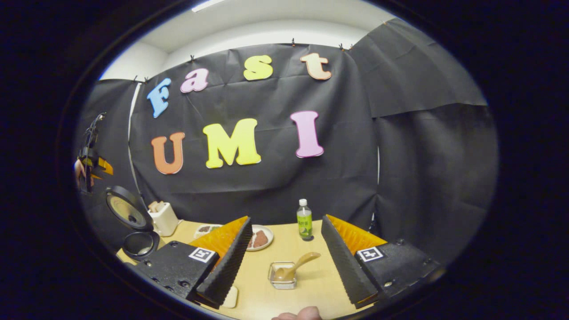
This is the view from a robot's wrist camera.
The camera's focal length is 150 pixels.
camera depth of pixel (374,113): 75.3 centimeters
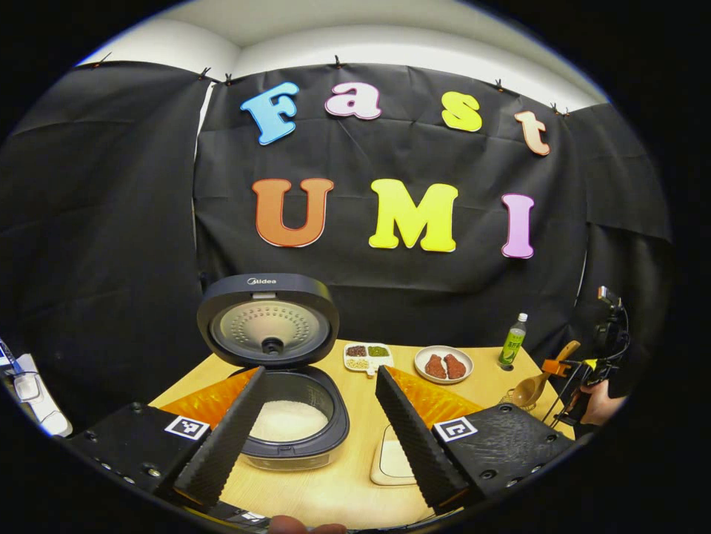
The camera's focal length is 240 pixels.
camera depth of the rice cooker at (288,415): 36.9 centimeters
